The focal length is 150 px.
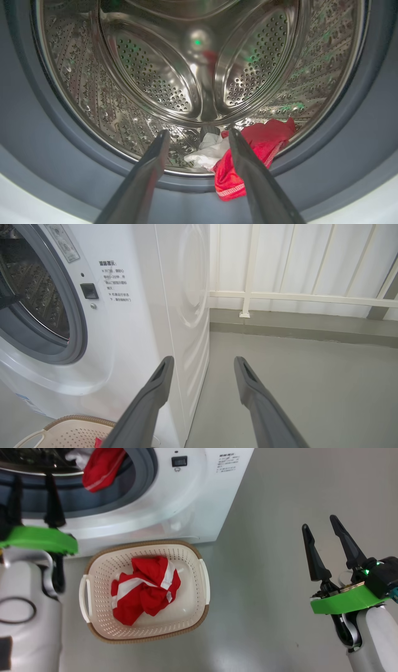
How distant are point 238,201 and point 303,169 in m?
0.083

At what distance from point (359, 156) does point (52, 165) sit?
0.918ft

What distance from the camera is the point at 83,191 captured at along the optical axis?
15.9 centimetres

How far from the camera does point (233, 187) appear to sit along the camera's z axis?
17.7 centimetres

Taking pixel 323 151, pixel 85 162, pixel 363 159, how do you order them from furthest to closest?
1. pixel 85 162
2. pixel 323 151
3. pixel 363 159

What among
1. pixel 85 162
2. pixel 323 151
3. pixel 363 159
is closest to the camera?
pixel 363 159

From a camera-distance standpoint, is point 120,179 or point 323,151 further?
point 120,179

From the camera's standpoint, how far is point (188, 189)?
0.204m

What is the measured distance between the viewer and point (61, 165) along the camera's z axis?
0.511 ft

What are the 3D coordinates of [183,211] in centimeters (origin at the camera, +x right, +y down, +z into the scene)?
(-2.0, 11.2, 18.4)

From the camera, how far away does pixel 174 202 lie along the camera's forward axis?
0.627 feet

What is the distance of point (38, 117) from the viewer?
15.1 cm

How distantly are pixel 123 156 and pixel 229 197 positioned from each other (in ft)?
0.522

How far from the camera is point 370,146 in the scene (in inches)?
4.28

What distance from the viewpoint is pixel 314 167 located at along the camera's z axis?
0.143 metres

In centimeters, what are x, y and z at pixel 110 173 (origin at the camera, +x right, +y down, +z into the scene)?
(-11.7, 6.8, 19.5)

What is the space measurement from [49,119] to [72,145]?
3.8cm

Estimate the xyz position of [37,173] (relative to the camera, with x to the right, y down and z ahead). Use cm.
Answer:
(-15.1, 4.8, 13.2)

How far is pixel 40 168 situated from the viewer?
0.136 m

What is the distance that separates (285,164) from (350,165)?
0.059 metres

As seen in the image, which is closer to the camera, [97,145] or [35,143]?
[35,143]
